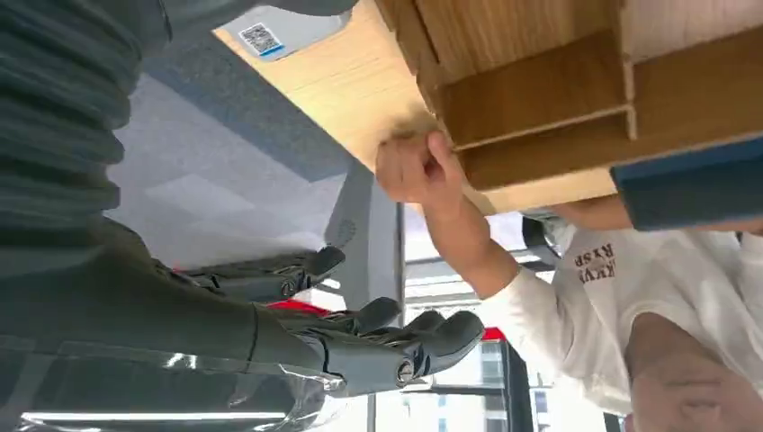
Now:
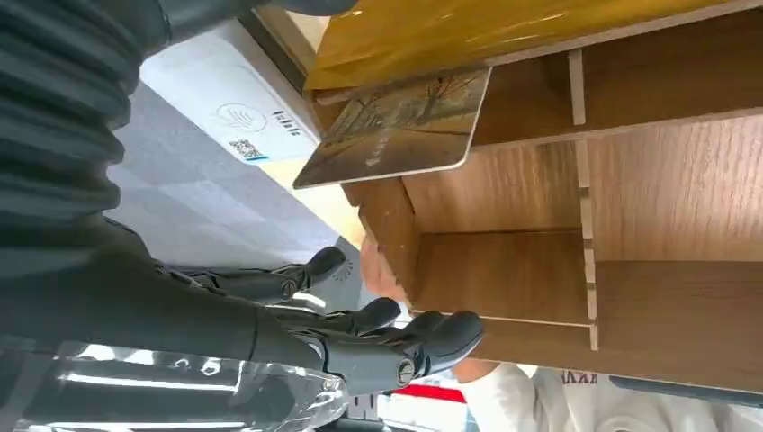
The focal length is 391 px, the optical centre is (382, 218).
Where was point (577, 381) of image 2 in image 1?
[595, 277]
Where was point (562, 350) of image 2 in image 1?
[605, 148]
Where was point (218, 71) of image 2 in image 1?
out of view
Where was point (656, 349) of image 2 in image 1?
[694, 120]
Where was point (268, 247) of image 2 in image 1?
[266, 235]
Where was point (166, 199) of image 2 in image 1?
[156, 202]
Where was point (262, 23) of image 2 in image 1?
out of view
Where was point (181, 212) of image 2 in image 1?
[173, 214]
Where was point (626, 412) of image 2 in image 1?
[646, 296]
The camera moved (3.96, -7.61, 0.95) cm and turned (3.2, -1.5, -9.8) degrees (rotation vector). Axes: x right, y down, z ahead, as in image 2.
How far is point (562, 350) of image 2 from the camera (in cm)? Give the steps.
Same point in image 1: (605, 148)
Lens distortion: small
Without the rotation = (605, 148) rotated by (-3.2, 1.5, 9.8) degrees = (624, 209)
Disparity in y = 209 - 350 = -141 px
Pixels from centre = 209 - 218 = -9 px
Depth = (focal length · move down - pixels from centre · move ahead) / disparity = (391 · (-7.61) - (-9) · 0.95) / (-141) = (-2975.51 - (-8.55)) / (-141) = -2966.96 / (-141) = 21.0 cm
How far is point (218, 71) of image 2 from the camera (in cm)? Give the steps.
Same point in image 1: out of view, so can't triangulate
Depth by eye ≈ 21.9 cm
